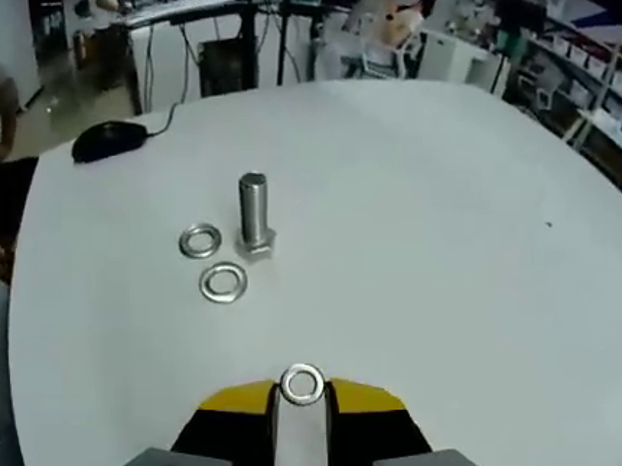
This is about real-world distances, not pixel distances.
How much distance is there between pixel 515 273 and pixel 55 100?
4.226 m

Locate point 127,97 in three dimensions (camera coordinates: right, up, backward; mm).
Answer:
(-1796, 1385, -2420)

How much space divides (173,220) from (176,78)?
1829mm

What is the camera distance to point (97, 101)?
2377mm

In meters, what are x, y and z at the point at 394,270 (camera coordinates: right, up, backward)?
(0.070, -0.031, -0.246)

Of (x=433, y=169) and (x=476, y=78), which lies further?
(x=476, y=78)

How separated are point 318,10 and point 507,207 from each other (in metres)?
1.706

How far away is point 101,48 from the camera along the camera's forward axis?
250.4 centimetres

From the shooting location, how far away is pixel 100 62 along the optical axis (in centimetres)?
260.9

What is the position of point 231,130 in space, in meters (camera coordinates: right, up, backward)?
(-0.107, 0.141, -0.391)

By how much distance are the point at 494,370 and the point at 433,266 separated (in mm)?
106

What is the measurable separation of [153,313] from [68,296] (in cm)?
8.6

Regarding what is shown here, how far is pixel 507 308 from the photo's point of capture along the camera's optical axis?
0.228m

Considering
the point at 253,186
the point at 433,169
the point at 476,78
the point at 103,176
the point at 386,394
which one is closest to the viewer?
the point at 386,394

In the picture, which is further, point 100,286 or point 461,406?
point 100,286

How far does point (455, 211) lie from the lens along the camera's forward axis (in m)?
0.315

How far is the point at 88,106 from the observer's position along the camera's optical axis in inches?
91.23

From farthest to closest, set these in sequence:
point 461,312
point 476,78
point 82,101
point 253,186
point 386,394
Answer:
point 476,78
point 82,101
point 461,312
point 253,186
point 386,394

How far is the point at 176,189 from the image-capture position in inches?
11.47

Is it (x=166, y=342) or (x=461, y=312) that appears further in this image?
(x=461, y=312)

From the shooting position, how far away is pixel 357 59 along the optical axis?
1.894 metres

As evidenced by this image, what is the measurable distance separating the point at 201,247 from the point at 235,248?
0.097 ft

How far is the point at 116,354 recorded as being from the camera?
165mm
